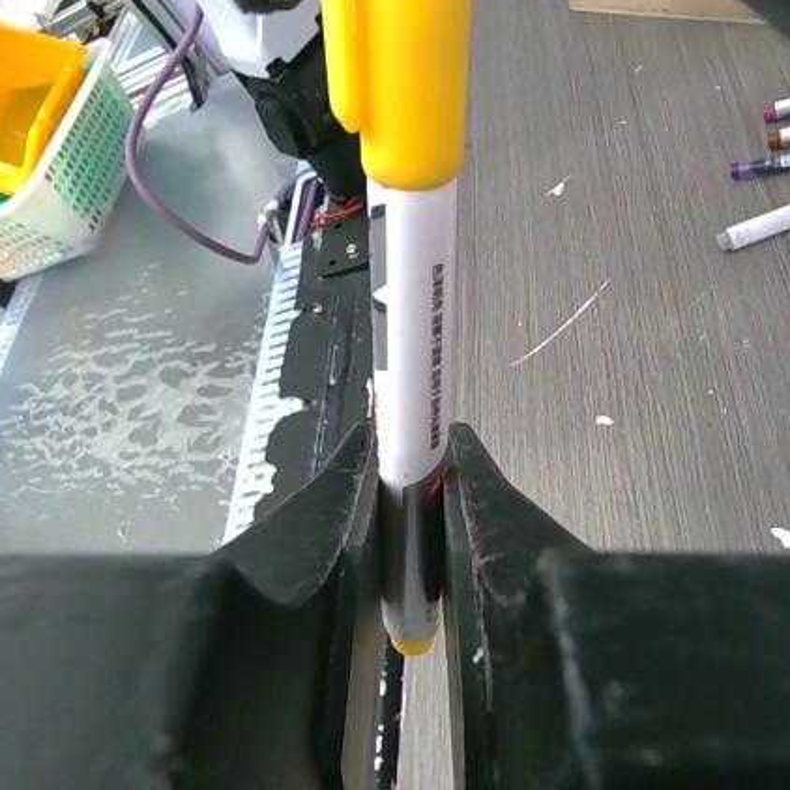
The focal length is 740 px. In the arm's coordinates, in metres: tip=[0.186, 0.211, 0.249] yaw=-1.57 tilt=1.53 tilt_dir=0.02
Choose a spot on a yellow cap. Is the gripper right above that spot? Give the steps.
Yellow cap: at (394, 23)
Where the gripper would land: (635, 691)
Offset right in the picture: about 0.038 m, ignoring height (the point only appears left of the landing spot because of the viewpoint)
Offset up in the picture: about -0.014 m, ignoring height (the point only appears above the landing spot because of the viewpoint)
Picture right, in the arm's axes = (cos(yaw), sin(yaw)) = (cos(-1.57), sin(-1.57)) = (0.001, -1.000)
Picture up, in the arm's axes = (-sin(yaw), cos(yaw)) = (1.000, 0.001)
Move = offset right * picture right + offset up * picture up = 0.038 * (0.001, -1.000) + (-0.014) * (1.000, 0.001) = (-0.014, -0.038) m
New position = tip + move = (0.186, 0.211) + (-0.014, -0.038) = (0.172, 0.173) m
Distance to move = sqrt((-0.014)^2 + (-0.038)^2) = 0.040 m
Lined up (within 0.02 m)? 0.040 >= 0.02, so no
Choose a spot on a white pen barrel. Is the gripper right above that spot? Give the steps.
White pen barrel: at (412, 322)
Where the gripper would land: (635, 691)
Offset right in the picture: about 0.024 m, ignoring height (the point only appears left of the landing spot because of the viewpoint)
Offset up in the picture: about -0.018 m, ignoring height (the point only appears above the landing spot because of the viewpoint)
Picture right, in the arm's axes = (cos(yaw), sin(yaw)) = (cos(-1.57), sin(-1.57)) = (0.001, -1.000)
Picture up, in the arm's axes = (-sin(yaw), cos(yaw)) = (1.000, 0.001)
Move = offset right * picture right + offset up * picture up = 0.024 * (0.001, -1.000) + (-0.018) * (1.000, 0.001) = (-0.018, -0.024) m
New position = tip + move = (0.186, 0.211) + (-0.018, -0.024) = (0.168, 0.187) m
Distance to move = sqrt((-0.018)^2 + (-0.024)^2) = 0.030 m
Lined up (within 0.02 m)? 0.030 >= 0.02, so no
